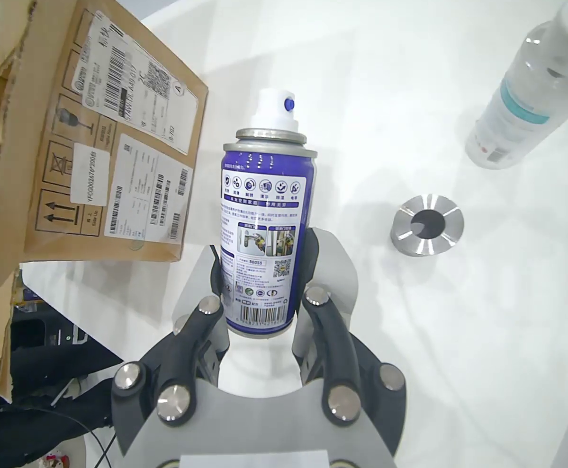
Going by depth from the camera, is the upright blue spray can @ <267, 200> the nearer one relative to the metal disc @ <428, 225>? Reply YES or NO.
YES
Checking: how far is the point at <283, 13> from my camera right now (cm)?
about 26.0 cm
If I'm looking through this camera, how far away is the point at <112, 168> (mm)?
about 200 mm
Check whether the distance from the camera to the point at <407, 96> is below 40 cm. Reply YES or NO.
YES
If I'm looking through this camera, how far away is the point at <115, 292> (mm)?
about 352 mm
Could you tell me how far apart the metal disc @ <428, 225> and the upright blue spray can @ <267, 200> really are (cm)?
about 11.1 cm
